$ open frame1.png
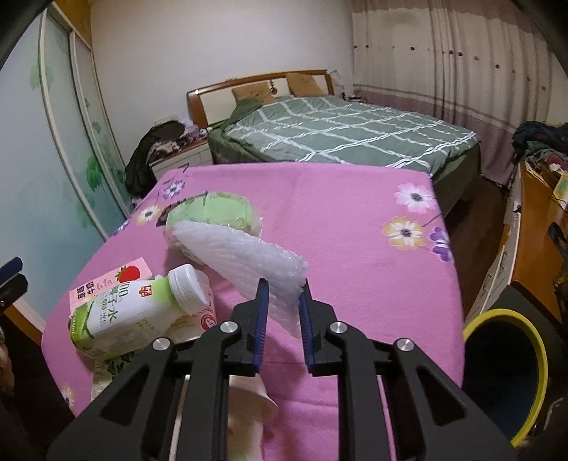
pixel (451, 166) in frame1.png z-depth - 90 centimeters
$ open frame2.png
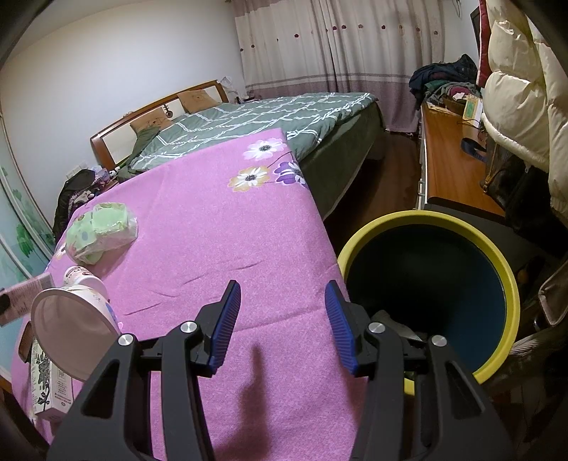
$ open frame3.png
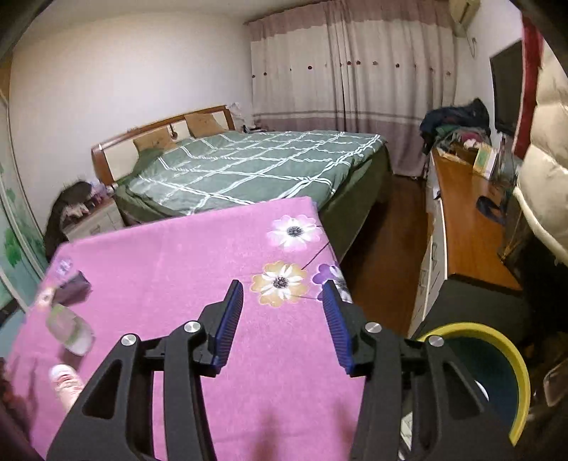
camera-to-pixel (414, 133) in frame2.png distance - 222 centimeters
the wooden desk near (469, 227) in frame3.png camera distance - 54 centimeters
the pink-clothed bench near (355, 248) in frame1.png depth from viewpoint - 27 centimeters
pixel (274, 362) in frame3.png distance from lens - 16 centimeters
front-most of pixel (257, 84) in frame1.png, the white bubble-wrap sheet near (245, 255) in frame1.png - The white bubble-wrap sheet near (245, 255) in frame1.png
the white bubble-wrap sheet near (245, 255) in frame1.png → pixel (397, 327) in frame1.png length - 17 centimeters
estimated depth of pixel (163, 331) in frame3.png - 19 centimeters
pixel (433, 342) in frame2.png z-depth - 6 centimeters
